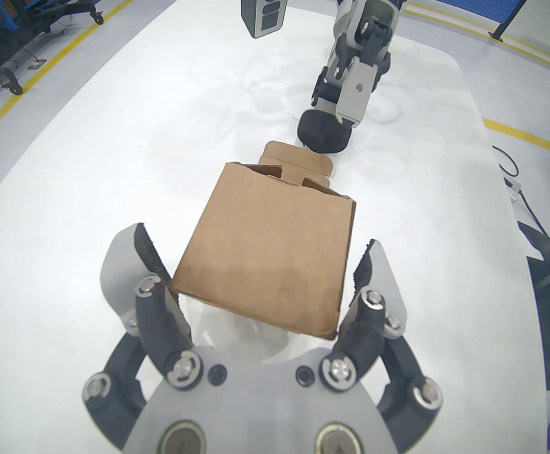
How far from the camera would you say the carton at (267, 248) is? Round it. Depth: 11 centimetres.
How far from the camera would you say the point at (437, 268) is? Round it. Depth: 20 centimetres.
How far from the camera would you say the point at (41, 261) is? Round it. Depth: 17 centimetres.
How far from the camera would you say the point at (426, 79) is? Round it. Depth: 34 centimetres.
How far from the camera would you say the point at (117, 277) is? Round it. Depth: 8 centimetres.
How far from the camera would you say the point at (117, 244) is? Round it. Depth: 9 centimetres.
